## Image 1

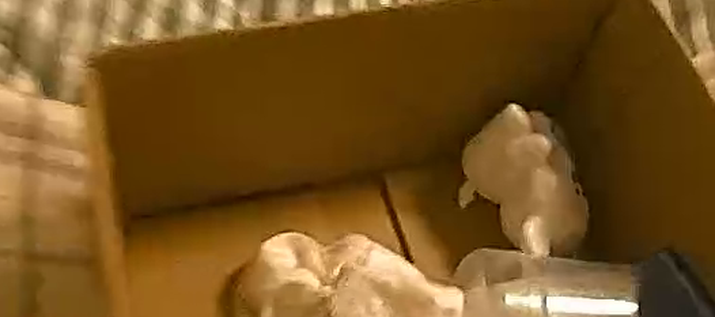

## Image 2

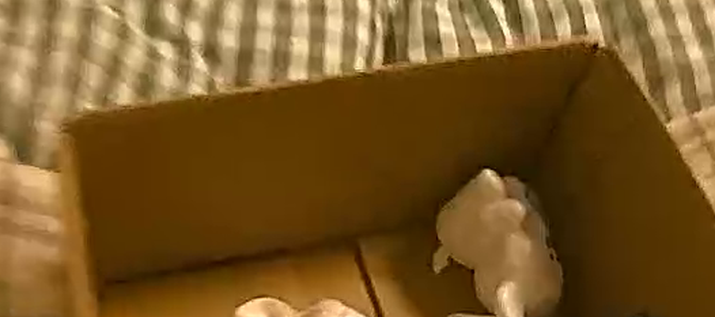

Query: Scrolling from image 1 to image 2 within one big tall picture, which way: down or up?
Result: up
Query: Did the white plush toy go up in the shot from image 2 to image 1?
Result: yes
